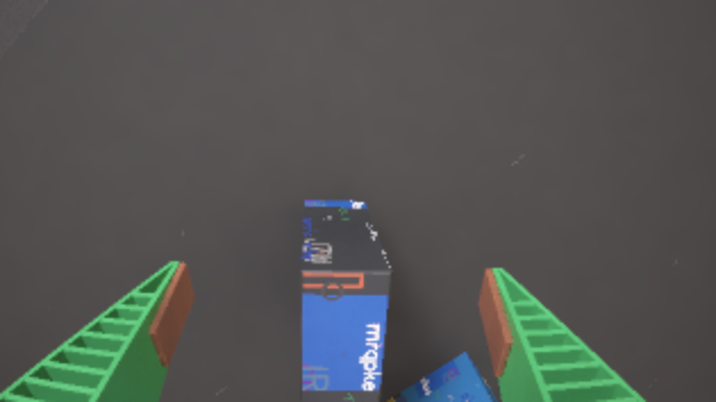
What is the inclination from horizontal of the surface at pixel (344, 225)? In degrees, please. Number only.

90

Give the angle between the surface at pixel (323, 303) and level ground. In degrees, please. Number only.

0

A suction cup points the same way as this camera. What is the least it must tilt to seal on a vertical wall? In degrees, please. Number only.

74

